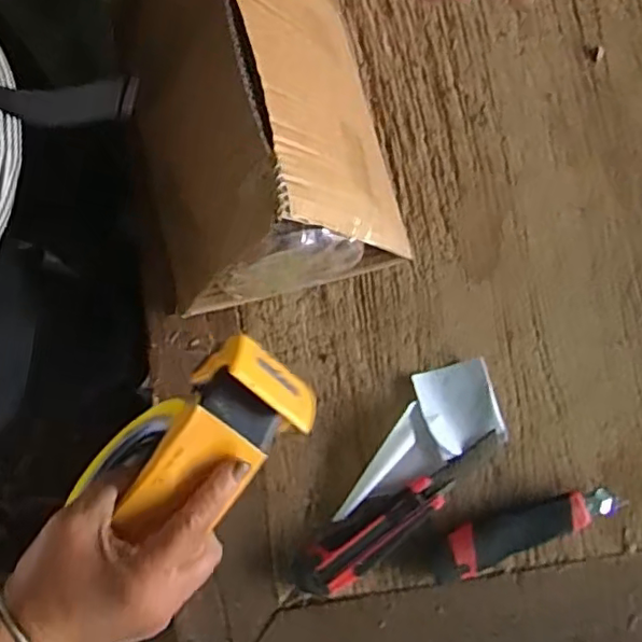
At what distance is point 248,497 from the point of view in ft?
1.772

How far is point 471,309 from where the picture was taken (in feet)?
1.887

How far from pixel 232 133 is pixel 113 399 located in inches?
17.80

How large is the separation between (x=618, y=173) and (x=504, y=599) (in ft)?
1.307

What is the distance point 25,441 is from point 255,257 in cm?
89.9

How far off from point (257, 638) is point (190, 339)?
257 mm

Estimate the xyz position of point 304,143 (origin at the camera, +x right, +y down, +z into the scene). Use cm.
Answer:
(-1.1, -11.9, 42.6)

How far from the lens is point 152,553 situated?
33.9 cm

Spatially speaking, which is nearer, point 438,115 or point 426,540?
point 426,540

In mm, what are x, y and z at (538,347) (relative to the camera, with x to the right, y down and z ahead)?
(195, 24, 568)

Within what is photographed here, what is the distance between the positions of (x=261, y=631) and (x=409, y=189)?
411 millimetres

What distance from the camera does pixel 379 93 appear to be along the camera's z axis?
0.621 m

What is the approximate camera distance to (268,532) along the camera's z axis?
0.532m

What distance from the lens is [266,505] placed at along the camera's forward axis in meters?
0.538

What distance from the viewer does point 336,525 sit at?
0.533m

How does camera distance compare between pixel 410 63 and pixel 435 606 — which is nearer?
pixel 435 606

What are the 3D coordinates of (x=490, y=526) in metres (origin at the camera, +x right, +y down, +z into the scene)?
(0.142, 0.172, 0.530)

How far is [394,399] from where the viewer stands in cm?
55.7

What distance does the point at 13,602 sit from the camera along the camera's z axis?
33.2 cm

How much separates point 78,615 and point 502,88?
56.3 cm

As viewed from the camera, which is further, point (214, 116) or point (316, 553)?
point (214, 116)
